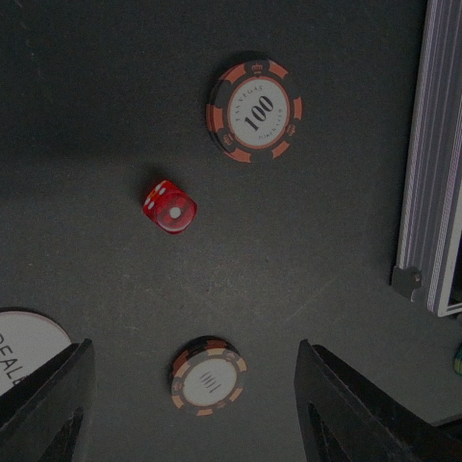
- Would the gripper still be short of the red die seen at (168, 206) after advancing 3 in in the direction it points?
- No.
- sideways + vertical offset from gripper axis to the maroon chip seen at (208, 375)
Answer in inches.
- Right 0.2 in, down 2.8 in.
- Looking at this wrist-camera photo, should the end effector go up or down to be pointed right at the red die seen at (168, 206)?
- Up.
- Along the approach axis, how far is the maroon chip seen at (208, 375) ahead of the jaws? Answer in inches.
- Roughly 2.5 in.
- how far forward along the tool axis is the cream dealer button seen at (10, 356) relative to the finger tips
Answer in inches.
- Roughly 1.7 in.
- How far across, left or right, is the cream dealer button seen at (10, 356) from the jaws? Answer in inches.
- Left 3.0 in.
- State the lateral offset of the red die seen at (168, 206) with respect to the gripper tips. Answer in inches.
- Left 0.4 in.
